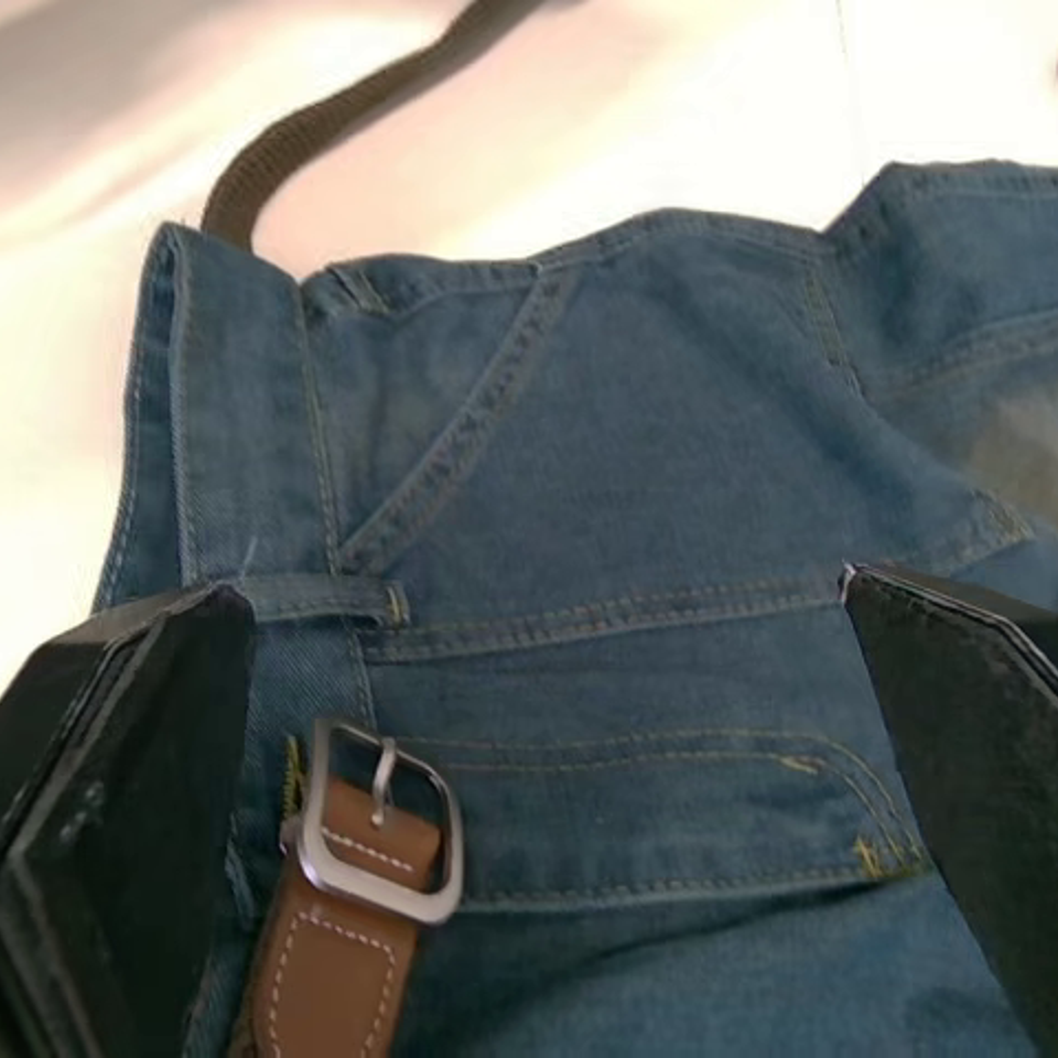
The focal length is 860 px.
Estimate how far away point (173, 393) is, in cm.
21.6
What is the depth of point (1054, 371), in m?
0.283
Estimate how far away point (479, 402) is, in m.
0.247
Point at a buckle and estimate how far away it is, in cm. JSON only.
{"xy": [327, 871], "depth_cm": 15.7}
